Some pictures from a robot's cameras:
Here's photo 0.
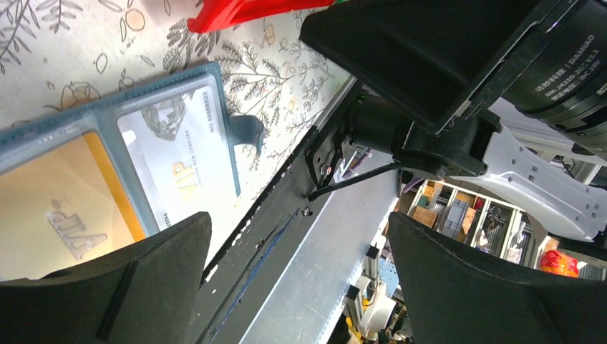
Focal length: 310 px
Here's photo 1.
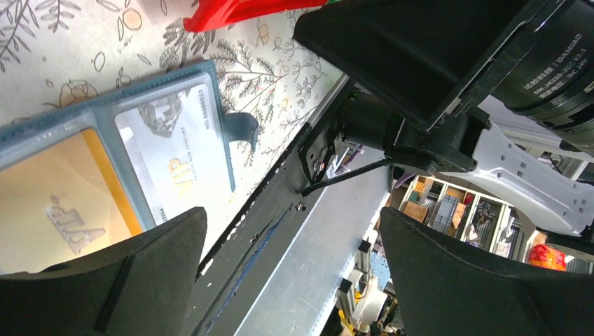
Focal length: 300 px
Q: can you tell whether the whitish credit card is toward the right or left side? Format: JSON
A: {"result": "left"}
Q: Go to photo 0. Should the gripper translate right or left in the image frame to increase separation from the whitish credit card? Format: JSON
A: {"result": "right"}
